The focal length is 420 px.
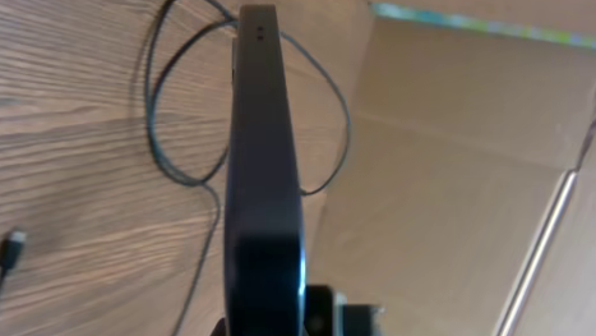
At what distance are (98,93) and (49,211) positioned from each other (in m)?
0.101

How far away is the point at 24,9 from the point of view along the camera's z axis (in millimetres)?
256

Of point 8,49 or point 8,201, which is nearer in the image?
point 8,49

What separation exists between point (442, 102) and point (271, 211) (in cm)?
88.9

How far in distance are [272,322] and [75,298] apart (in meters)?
0.372

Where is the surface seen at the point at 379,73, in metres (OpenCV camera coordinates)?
(0.175, -0.204, 0.932)

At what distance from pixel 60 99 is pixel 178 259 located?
10.20 inches

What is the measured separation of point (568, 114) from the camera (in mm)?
801

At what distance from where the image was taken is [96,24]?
1.004ft

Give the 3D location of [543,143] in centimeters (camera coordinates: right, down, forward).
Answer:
(46.0, -4.4, 81.7)

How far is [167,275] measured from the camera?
48.2 centimetres

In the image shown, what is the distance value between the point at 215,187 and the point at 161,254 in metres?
0.112

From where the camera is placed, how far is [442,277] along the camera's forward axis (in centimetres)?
89.4

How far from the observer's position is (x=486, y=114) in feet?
2.801

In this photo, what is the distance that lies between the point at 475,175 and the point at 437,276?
0.744 feet

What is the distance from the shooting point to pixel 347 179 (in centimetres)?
97.0

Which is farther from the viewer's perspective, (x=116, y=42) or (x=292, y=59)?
(x=292, y=59)

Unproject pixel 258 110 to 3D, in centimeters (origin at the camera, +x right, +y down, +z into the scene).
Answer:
(-0.8, -1.1, 8.0)

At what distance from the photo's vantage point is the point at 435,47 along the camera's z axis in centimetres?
88.7

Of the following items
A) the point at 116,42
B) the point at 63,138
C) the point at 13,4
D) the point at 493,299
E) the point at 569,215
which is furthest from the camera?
the point at 493,299

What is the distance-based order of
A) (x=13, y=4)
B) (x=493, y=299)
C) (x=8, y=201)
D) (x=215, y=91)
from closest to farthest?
(x=13, y=4) → (x=8, y=201) → (x=215, y=91) → (x=493, y=299)

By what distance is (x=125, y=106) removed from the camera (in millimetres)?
353

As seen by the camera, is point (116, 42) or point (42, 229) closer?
point (42, 229)
